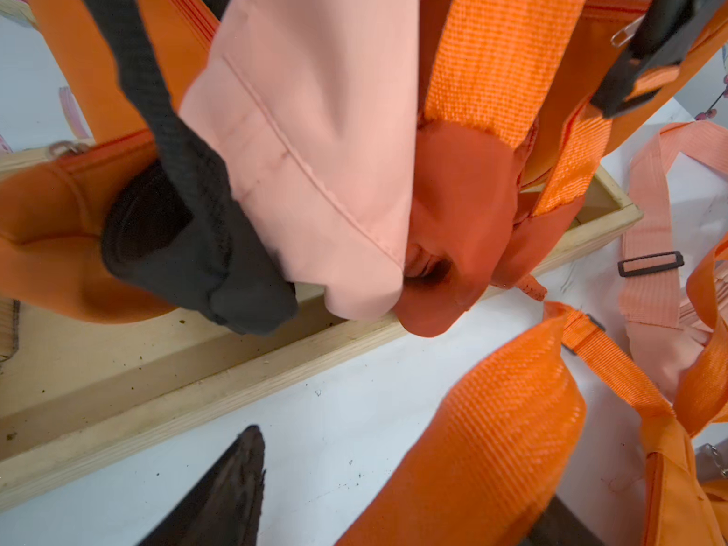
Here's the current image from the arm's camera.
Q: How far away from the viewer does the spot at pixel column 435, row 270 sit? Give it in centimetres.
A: Around 15.4 cm.
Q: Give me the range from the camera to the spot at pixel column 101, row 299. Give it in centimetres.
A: That's 12.2 cm.
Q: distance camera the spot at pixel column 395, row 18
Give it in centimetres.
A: Roughly 7.2 cm from the viewpoint.
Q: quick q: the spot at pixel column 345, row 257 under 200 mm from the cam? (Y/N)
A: Y.
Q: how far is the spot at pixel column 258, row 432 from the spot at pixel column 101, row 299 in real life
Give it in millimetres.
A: 82 mm or so.
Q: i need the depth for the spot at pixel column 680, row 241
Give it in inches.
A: 13.4 in from the camera.
